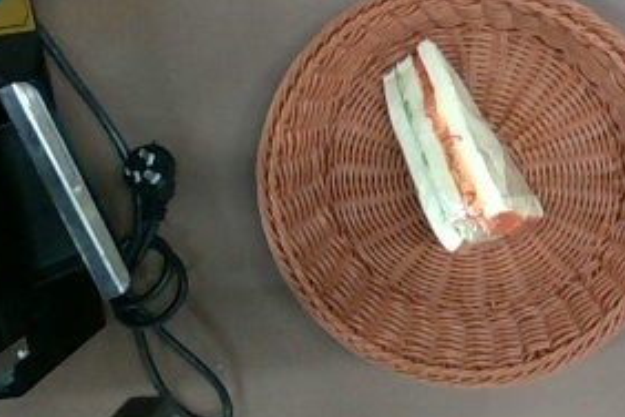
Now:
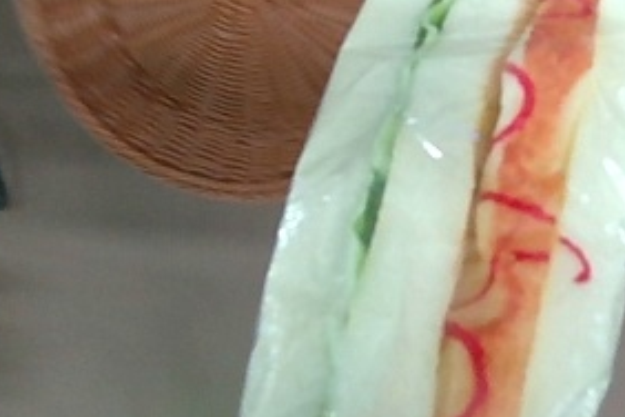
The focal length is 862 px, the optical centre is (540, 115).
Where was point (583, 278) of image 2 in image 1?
moved
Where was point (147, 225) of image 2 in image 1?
out of view
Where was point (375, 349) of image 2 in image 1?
out of view
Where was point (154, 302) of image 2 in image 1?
out of view
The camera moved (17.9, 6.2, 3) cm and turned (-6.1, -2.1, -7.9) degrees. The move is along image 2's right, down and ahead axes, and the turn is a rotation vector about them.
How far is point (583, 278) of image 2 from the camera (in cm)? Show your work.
Same point in image 1: it moved, so can't triangulate
Estimated depth ≈ 11.4 cm
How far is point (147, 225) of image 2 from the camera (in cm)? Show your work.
Same point in image 1: out of view, so can't triangulate
Estimated depth ≈ 68.1 cm
